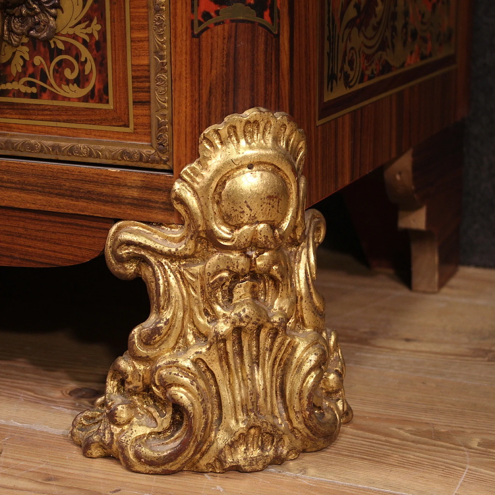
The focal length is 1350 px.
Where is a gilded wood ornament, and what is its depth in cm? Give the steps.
Location: (224, 316)
Edges: (195, 470), (264, 111)
Size in pixels = √((264 - 195)² + (470 - 111)²) = 366 px
True size ≈ 29.0 cm
Depth = focal length × true size / size in pixels = 1350 × 29.0 / 366 = 107.0 cm
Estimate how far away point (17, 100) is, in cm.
110.6
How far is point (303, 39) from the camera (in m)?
1.081
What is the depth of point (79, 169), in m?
1.087
